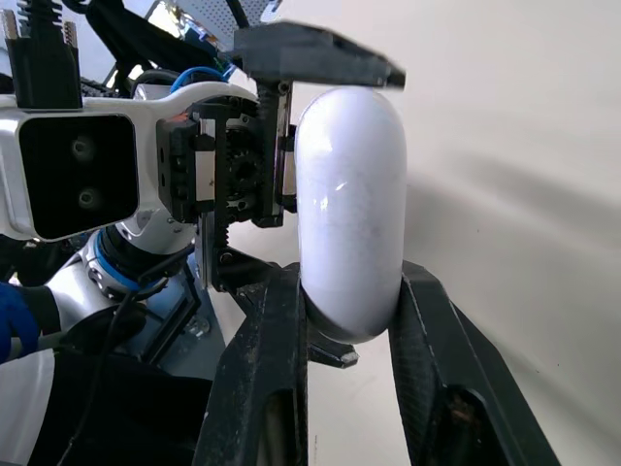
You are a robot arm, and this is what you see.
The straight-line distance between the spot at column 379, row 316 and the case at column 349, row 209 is 0.9 in.
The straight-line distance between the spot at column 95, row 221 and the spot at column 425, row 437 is 5.3 in.
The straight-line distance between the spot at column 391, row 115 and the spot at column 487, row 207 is 6.8 in.
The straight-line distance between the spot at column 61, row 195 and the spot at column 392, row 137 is 4.7 in.
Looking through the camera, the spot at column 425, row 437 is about 2.5 in away.
